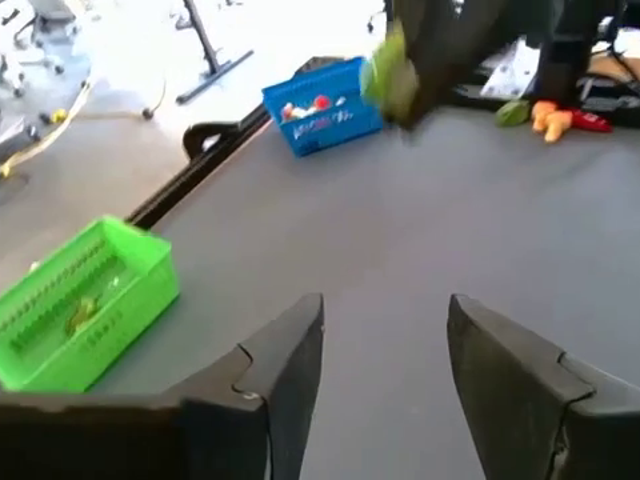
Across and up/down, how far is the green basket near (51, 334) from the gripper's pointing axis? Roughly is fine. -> The alignment correction needed for the green basket near (51, 334) in the gripper's frame is 29 centimetres left and 16 centimetres down.
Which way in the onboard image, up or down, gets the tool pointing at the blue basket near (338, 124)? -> In the gripper's camera frame, the direction toward the blue basket near (338, 124) is up.
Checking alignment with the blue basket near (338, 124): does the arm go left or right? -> Measured against the claw, the blue basket near (338, 124) lies left.
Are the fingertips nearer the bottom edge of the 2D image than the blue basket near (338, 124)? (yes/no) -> Yes.
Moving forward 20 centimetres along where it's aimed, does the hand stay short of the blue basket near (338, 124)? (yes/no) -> Yes.
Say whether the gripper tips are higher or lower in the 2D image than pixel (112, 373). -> In the 2D image, the gripper tips appear higher than pixel (112, 373).
